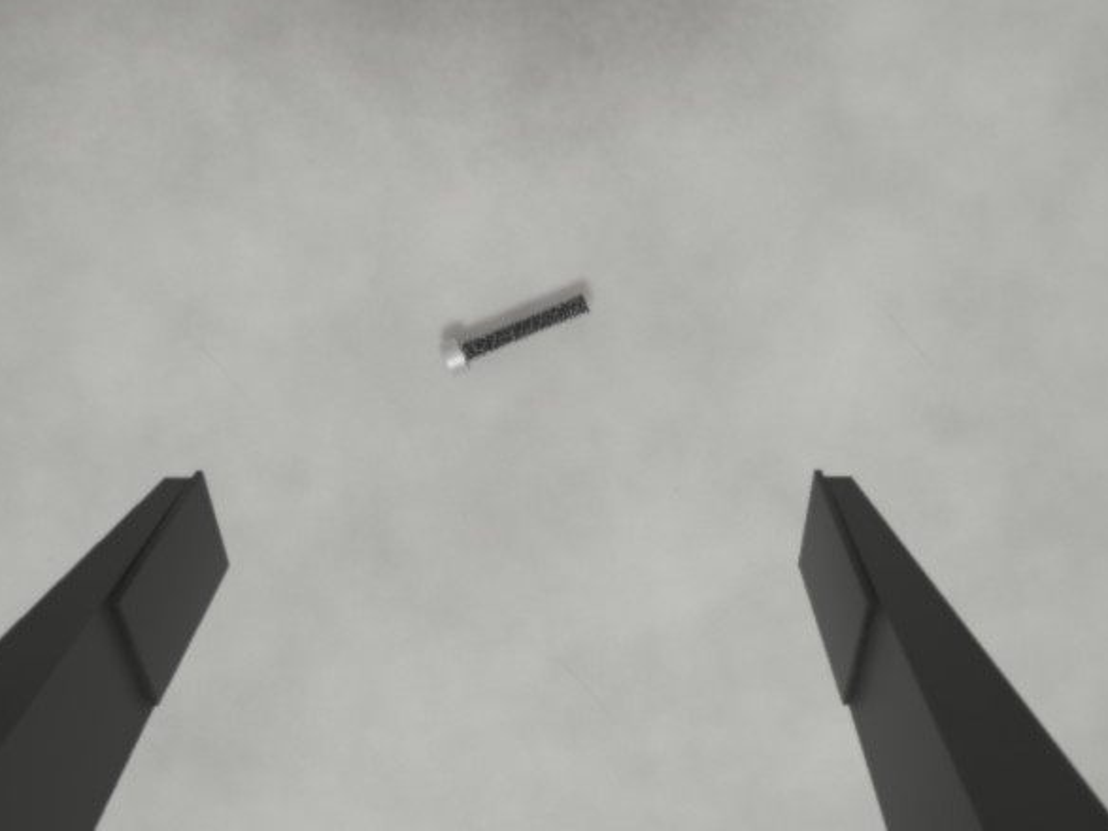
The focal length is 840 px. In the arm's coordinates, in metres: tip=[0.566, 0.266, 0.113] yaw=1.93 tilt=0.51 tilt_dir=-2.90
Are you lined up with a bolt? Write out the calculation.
Bolt: pixel (506, 335)
Spot straight below the gripper: (521, 418)
Gap right in the image ≈ -0.004 m
Gap up in the image ≈ 0.028 m
Image right, in the arm's axes = (cos(yaw), sin(yaw)) = (cos(1.93), sin(1.93)) = (-0.352, 0.936)
Image up, in the arm's axes = (-sin(yaw), cos(yaw)) = (-0.936, -0.352)
Move = gap right * image right + gap up * image up = -0.004 * (-0.352, 0.936) + 0.028 * (-0.936, -0.352) = (-0.025, -0.014) m
New position = tip + move = (0.566, 0.266) + (-0.025, -0.014) = (0.541, 0.252) m
Distance to move = sqrt((-0.025)^2 + (-0.014)^2) = 0.029 m
Lined up (within 0.02 m)? 0.029 >= 0.02, so no
